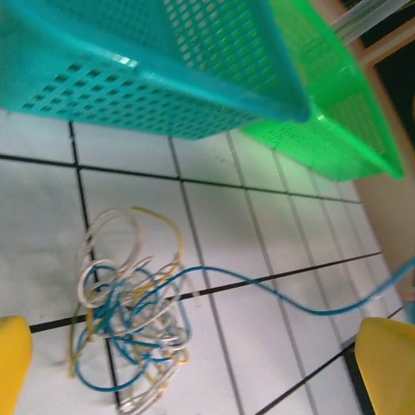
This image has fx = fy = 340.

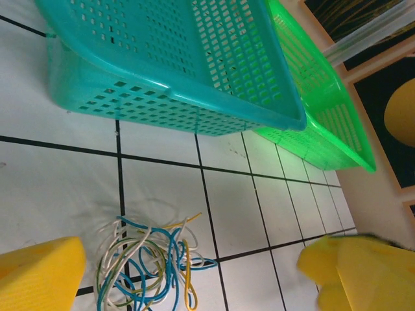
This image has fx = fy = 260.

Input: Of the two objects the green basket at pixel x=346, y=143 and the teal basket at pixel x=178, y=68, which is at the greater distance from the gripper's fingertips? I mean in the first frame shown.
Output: the green basket
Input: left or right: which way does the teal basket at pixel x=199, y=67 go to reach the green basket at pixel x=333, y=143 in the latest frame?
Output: right
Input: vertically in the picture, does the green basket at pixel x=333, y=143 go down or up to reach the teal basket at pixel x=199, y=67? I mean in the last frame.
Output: up
